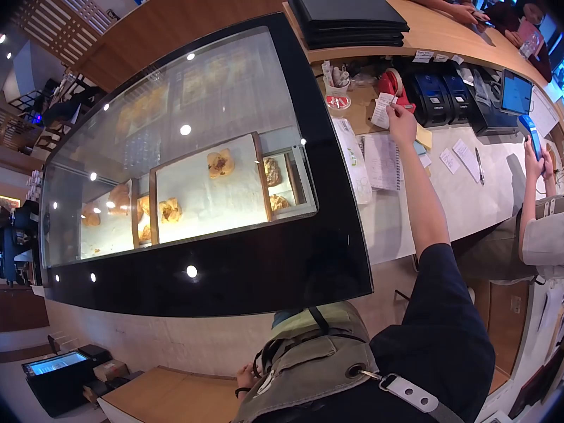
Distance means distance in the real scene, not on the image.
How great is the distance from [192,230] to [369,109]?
644 millimetres

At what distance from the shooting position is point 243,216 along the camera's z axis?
52.3cm

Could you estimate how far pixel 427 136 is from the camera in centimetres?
54.7

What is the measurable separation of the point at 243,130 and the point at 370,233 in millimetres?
1438

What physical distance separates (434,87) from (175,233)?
90.9 centimetres

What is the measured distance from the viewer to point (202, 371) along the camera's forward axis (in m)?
1.406

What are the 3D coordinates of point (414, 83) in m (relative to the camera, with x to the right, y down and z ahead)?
(0.428, -0.412, 0.510)

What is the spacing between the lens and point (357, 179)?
1.554ft

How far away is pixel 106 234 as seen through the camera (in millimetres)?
606

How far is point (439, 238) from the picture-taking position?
33.3 centimetres

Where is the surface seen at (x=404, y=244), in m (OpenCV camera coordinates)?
(0.345, 0.091, 0.536)

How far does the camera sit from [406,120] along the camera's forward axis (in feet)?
1.487

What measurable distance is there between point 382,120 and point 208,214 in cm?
55.8

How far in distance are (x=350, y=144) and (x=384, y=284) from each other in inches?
45.56

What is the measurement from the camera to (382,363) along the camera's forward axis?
0.629 feet

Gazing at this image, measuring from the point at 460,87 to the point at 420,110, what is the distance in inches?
9.22

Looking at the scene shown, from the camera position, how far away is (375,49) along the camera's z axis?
0.438 meters

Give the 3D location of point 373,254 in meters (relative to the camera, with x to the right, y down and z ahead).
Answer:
(0.250, 0.118, 0.550)
